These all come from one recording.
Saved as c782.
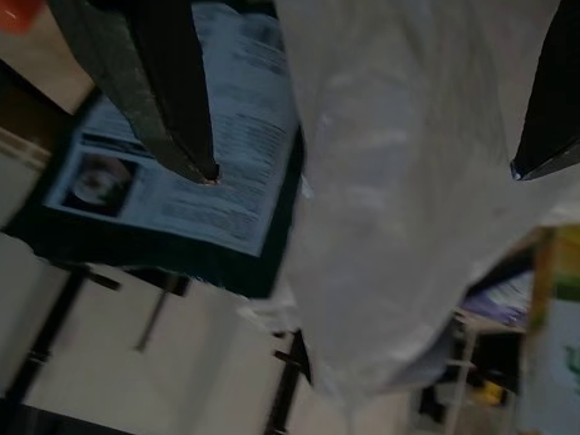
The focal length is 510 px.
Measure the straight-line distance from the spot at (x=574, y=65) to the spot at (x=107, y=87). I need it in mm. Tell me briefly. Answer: About 74 mm, straight-line.
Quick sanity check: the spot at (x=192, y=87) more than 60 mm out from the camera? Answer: yep
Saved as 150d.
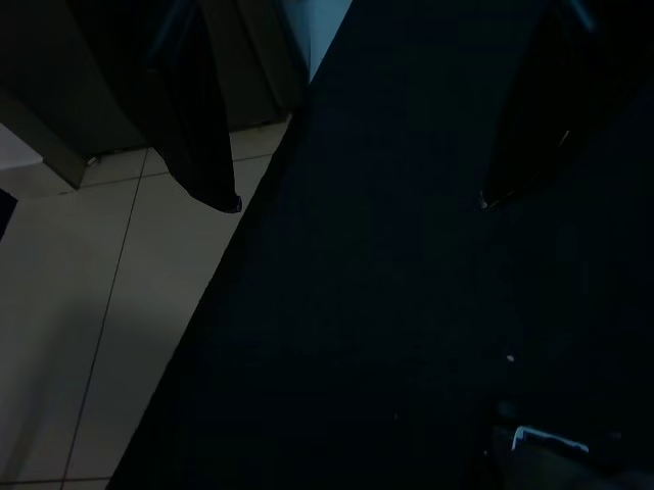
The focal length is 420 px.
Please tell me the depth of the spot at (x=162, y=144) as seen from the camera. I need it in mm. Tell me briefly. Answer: The spot at (x=162, y=144) sits about 79 mm away.
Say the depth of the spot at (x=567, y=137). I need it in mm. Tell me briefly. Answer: I'd estimate 77 mm.
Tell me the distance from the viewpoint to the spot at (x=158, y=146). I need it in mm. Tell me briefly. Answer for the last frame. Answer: Estimated at 81 mm.
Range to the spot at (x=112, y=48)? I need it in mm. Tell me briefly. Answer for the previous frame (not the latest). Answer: The depth is 70 mm.
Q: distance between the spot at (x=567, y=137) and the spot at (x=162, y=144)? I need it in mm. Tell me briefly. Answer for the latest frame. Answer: About 76 mm.
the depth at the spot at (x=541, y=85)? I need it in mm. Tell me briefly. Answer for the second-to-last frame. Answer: The depth is 93 mm.
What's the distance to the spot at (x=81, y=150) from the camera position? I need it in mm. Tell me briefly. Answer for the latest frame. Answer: It's 957 mm away.
